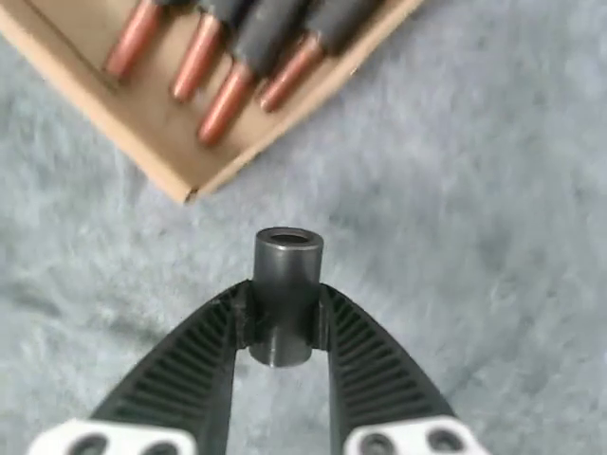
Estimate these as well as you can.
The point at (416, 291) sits 7.4 inches from the camera.
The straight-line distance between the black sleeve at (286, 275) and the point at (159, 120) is 3.8 inches.
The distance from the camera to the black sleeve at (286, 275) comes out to 4.4 inches.
